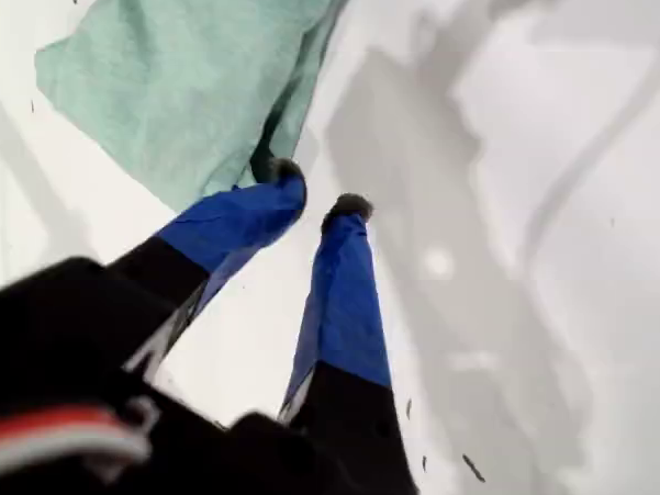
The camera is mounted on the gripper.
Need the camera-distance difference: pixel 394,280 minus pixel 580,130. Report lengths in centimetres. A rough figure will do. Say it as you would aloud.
Six centimetres
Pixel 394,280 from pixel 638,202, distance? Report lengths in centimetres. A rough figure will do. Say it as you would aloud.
Eleven centimetres
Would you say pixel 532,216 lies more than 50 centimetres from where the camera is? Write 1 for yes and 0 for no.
0
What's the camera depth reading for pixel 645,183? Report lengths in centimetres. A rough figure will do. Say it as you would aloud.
Twenty-two centimetres
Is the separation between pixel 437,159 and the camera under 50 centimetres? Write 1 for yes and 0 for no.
1
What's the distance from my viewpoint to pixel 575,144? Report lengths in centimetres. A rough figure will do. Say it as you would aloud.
Twenty-three centimetres
